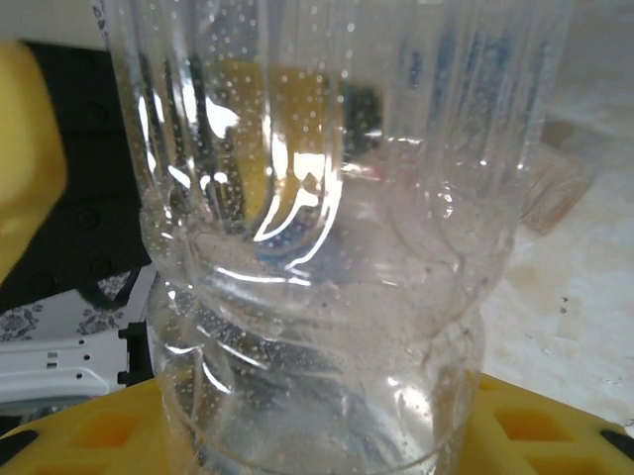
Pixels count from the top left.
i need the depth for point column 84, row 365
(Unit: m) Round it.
0.39 m
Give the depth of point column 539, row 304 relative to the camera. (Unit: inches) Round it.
11 in
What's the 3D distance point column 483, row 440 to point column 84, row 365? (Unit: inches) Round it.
17 in
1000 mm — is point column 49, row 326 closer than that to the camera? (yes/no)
yes
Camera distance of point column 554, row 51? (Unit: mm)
314 mm
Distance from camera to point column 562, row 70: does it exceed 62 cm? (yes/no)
no
